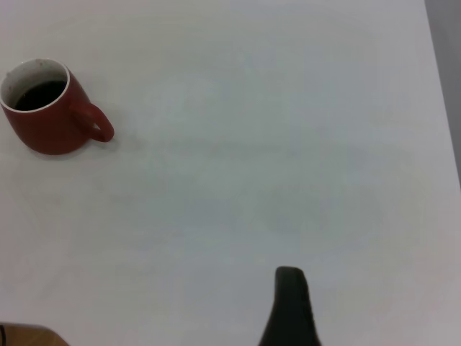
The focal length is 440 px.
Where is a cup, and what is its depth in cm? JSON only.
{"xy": [47, 122], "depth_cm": 51.1}
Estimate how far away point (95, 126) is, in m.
0.549
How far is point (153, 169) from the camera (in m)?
0.545
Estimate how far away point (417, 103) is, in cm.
60.0
